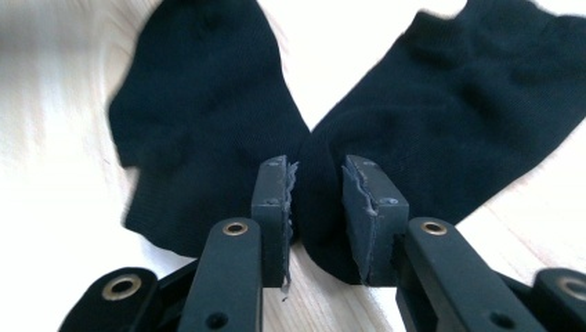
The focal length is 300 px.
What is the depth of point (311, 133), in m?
0.125
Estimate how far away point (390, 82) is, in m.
0.140
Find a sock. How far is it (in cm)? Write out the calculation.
Position in the image: (206, 119)
Edges: (113, 137), (298, 111)
Size in pixels = √((298 - 113)² + (137 - 111)²) = 187 px
True size ≈ 8.0 cm
Distance = focal length · true size / size in pixels = 300 · 8.0 / 187 = 12.8 cm
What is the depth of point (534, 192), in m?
0.119
